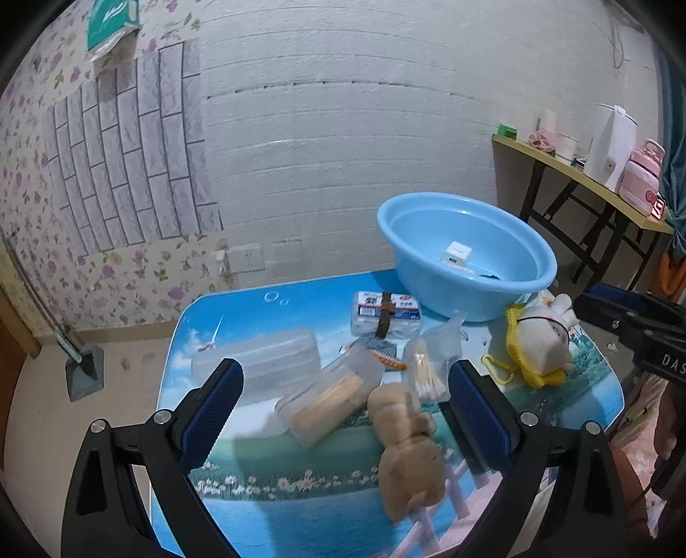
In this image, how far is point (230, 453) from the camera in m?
0.188

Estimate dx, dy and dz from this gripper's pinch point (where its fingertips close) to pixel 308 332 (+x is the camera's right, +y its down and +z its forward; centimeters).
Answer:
(-3.1, 0.5, 9.4)

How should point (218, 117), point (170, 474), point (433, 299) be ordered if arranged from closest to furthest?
point (170, 474) → point (433, 299) → point (218, 117)

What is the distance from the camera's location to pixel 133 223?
62.9 centimetres

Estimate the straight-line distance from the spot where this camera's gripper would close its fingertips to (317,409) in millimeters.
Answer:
86

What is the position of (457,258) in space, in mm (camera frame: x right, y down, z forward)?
(178, -46, 387)

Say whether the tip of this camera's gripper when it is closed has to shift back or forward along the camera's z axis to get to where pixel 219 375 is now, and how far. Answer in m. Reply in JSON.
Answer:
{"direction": "back", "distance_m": 0.042}

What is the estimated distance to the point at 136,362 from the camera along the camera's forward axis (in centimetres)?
83.7

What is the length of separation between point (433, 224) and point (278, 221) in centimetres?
49.9

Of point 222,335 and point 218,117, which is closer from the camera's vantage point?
point 222,335

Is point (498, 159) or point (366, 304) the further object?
point (498, 159)

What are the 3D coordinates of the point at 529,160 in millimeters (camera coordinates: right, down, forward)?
(722, -495, 750)

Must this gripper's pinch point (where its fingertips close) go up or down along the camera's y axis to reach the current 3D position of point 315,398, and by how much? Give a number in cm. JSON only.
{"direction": "down", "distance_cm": 5.2}

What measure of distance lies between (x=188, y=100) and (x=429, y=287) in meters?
0.719

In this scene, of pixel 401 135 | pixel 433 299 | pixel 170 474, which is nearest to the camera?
pixel 170 474

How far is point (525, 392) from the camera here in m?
0.226

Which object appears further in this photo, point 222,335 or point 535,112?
point 535,112

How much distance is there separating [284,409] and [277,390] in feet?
0.161

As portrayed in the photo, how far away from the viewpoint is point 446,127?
0.653 meters

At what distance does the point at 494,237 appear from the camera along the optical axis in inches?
15.18

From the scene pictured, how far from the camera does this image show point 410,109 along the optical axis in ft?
1.987

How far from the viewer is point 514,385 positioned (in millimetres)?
235

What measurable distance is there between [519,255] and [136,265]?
3.568ft

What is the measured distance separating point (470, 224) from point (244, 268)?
0.703 meters

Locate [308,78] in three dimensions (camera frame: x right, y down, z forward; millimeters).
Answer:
(-90, -530, 511)

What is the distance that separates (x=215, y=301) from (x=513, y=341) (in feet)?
1.259

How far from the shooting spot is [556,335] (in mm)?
211
